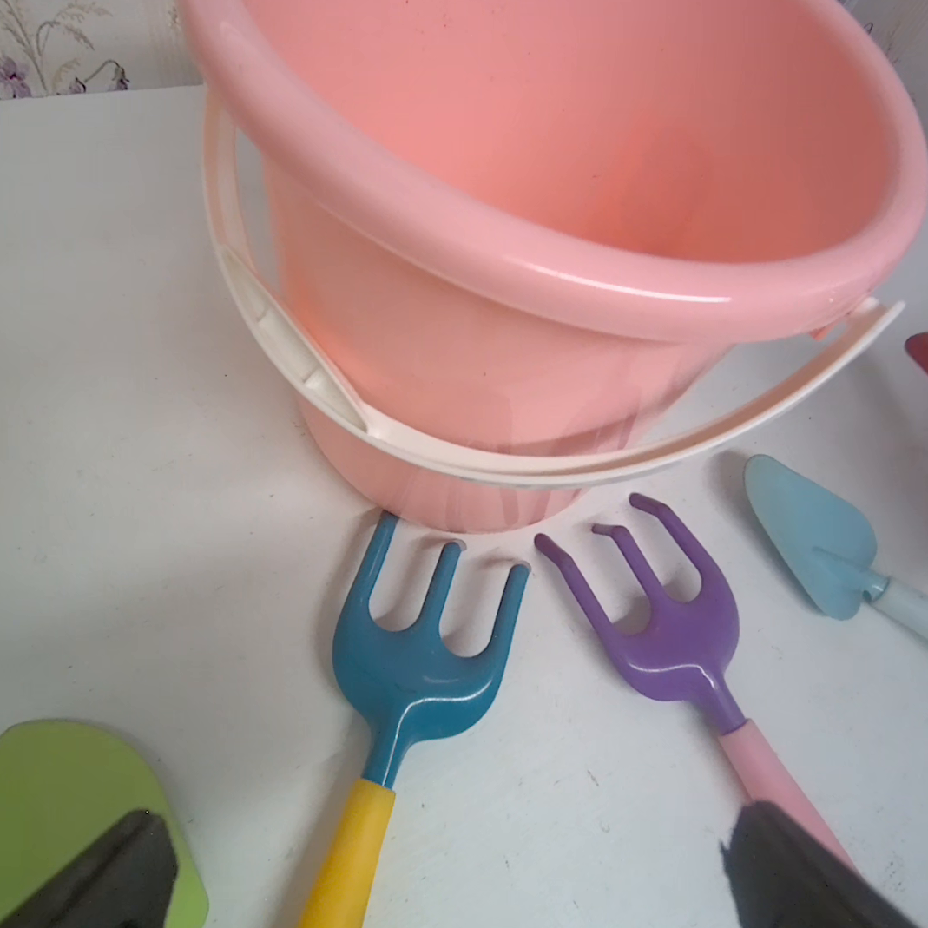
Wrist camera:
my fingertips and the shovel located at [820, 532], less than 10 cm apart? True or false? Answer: False
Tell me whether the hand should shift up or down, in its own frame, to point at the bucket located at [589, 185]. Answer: Up
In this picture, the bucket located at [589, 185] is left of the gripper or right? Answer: Right
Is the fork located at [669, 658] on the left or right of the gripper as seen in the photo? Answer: Right
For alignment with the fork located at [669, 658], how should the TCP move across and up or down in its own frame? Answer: Right: 9.8 cm / down: 9.1 cm
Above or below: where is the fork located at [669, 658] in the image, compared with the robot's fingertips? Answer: Above
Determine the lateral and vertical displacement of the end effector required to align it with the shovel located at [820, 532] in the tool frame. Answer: Right: 20.4 cm / down: 7.2 cm
